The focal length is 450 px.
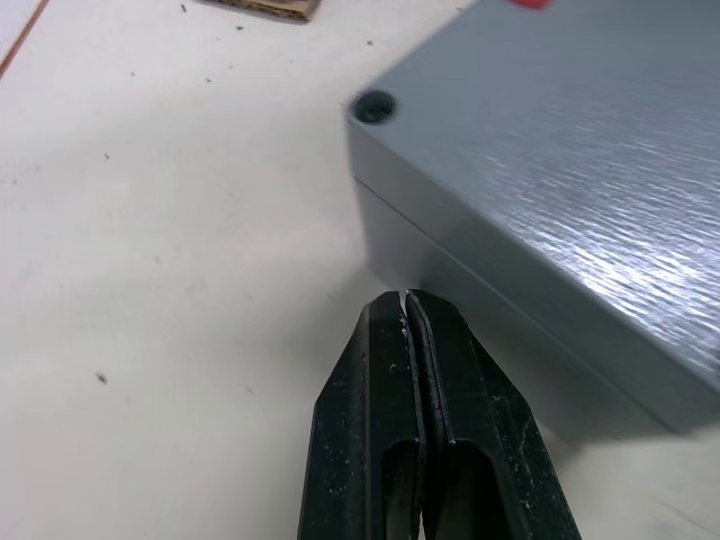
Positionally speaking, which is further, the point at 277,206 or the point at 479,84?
the point at 277,206

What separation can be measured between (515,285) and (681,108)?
0.126 ft

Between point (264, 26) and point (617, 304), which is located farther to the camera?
point (264, 26)

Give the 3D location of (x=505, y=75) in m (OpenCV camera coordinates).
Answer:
(0.024, -0.032, 0.074)

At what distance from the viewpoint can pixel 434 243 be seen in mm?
76

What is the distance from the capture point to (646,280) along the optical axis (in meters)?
0.058

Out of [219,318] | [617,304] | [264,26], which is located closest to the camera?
[617,304]

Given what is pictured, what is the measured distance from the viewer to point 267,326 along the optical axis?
11.3 cm

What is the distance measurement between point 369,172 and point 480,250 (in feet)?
0.080

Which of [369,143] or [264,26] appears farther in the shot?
[264,26]

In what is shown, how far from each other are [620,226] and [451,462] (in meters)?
0.040

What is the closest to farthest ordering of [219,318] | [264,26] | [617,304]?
[617,304], [219,318], [264,26]

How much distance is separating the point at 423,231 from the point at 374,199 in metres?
0.012

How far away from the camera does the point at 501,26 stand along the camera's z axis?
0.257 feet

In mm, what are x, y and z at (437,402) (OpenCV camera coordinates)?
(11, 19, 64)

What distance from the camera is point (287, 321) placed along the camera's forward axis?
114 mm

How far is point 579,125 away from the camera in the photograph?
6.9cm

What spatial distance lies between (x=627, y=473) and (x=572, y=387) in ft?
0.123

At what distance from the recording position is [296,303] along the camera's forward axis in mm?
116

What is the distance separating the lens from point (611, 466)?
9.4cm

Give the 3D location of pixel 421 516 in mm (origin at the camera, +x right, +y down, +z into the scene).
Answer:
(9, 37, 66)

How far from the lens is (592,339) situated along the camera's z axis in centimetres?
6.3
